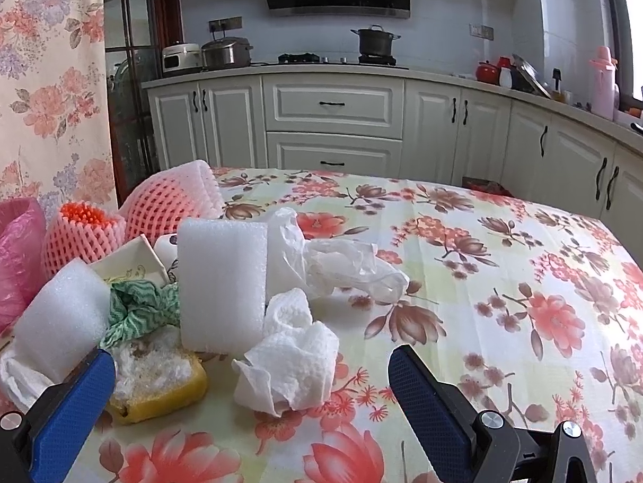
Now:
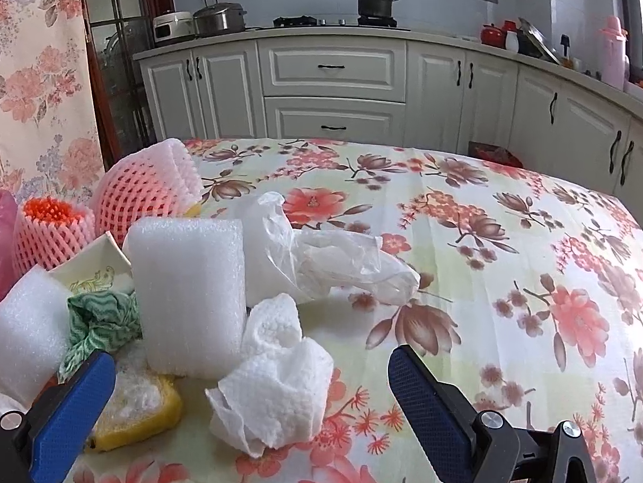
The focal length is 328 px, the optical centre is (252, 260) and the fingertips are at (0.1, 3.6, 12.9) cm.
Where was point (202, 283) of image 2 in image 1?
[235, 272]
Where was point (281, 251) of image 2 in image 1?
[294, 254]
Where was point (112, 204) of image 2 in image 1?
[143, 214]
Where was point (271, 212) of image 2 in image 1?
[286, 222]
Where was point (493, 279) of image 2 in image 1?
[475, 287]
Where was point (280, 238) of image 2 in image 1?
[294, 243]
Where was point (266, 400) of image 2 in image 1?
[287, 363]
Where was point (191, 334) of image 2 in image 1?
[223, 313]
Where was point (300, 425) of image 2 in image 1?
[315, 385]
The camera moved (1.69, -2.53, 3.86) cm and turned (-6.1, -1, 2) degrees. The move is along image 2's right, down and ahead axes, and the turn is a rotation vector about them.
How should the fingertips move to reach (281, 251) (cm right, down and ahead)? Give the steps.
In image 1: (294, 254)
Lens distortion: small
With the camera's turn undone = (294, 254) rotated by (6.1, 1, -2) degrees = (299, 217)
Parallax in y = 217 − 251 = -34 px
Pixels from centre = 217 − 260 = -43 px
Depth = (focal length × move down − pixels from centre × move ahead) ÷ parallax = (328 × (-2.53) − (-43) × 3.86) ÷ (-34) = (-829.84 − (-165.98)) ÷ (-34) = -663.86 ÷ (-34) = 19.5 cm
Right of the camera = (x − centre x) × depth ÷ focal length = (281 − 252) × 19.5 ÷ 328 = 1.7 cm
Down from the camera = (y − centre y) × depth ÷ focal length = (251 − 260) × 19.5 ÷ 328 = -0.5 cm
Offset = (right, down, depth) − fingertips = (1.7, -0.5, 19.5) − (0.1, 3.6, 12.9) = (1.6, -4.1, 6.6) cm
Would the fingertips close on that exact spot? no
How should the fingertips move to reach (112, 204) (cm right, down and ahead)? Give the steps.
In image 1: (143, 214)
Lens distortion: too large to triangulate
Estimated depth ≈ 25.4 cm
Right of the camera ≈ -11.7 cm
Down from the camera ≈ -4.7 cm
Offset = (right, down, depth) − fingertips = (-11.7, -4.7, 25.4) − (0.1, 3.6, 12.9) = (-11.8, -8.3, 12.5) cm
Would the fingertips close on that exact spot? no
